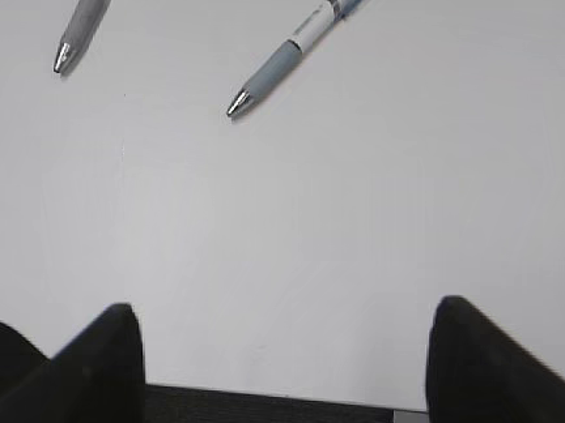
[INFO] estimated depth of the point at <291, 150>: 33.7 centimeters
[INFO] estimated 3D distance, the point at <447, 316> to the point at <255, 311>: 20.7 centimeters
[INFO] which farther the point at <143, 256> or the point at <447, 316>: The point at <143, 256>
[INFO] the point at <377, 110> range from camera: 34.3 centimeters
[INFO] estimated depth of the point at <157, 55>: 35.8 centimeters
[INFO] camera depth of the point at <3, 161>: 34.0 centimeters
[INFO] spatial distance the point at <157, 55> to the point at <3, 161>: 9.9 centimeters
